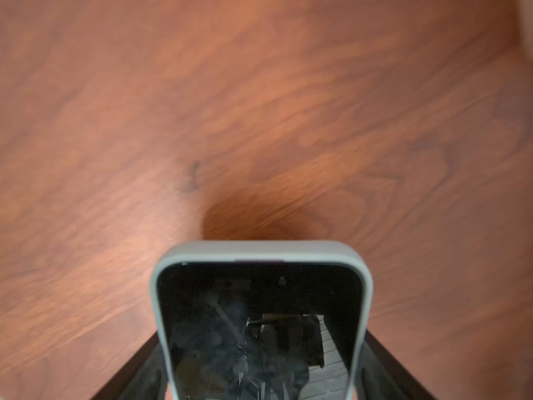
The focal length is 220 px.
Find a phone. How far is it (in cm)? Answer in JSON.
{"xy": [262, 309], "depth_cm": 8.0}
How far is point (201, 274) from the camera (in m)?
0.075
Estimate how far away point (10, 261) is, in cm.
10.8
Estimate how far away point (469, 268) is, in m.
0.116
